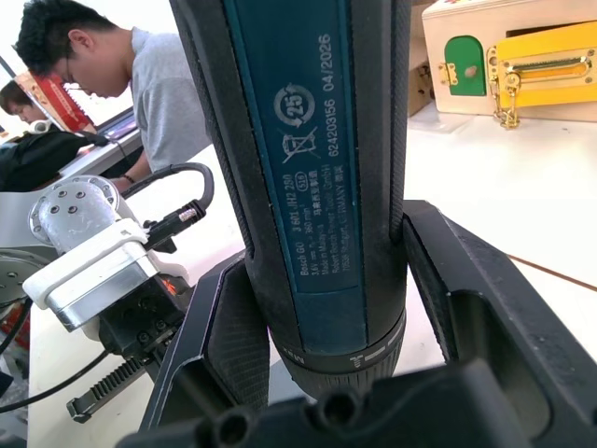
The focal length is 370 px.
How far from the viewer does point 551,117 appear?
35.2 centimetres

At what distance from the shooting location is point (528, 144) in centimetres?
35.5

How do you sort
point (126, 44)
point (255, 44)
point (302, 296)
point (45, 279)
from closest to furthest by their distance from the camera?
point (255, 44) → point (302, 296) → point (45, 279) → point (126, 44)

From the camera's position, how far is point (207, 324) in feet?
0.22

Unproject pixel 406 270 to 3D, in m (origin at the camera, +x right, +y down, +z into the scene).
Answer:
(0.024, 0.011, 0.081)

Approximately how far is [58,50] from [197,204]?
91.9 cm

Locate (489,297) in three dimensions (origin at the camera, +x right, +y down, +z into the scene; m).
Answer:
(0.029, 0.011, 0.055)

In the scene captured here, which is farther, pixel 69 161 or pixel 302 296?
pixel 69 161

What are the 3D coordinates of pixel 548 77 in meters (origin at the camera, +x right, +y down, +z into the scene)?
(0.220, -0.129, 0.321)

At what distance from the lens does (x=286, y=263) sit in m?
0.07

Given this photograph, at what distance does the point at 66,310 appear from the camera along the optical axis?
131 mm

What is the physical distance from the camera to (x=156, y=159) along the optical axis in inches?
35.49

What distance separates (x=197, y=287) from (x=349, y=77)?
0.05 meters

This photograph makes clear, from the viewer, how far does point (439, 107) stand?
43.5cm

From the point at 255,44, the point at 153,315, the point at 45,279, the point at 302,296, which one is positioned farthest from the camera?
the point at 153,315

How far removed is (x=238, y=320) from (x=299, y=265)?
18 mm

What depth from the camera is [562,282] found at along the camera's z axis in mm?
239

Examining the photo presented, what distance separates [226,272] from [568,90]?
37.1 cm

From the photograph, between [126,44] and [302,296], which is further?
[126,44]

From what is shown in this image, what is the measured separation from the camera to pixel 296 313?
0.08 m

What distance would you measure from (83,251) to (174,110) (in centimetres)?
81.5

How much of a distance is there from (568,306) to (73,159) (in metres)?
1.18
